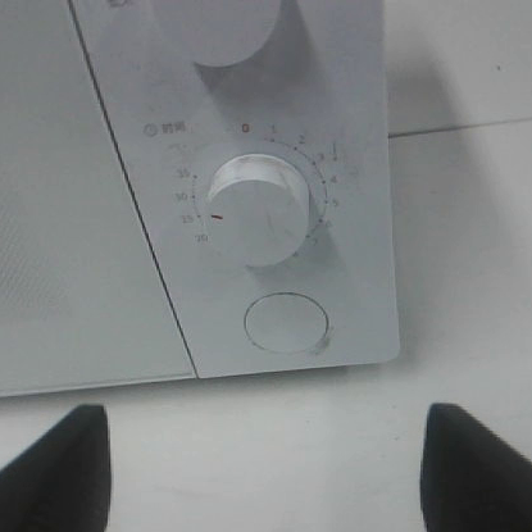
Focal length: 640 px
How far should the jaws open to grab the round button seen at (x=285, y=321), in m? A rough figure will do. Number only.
0.03
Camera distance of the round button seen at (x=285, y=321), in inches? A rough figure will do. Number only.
11
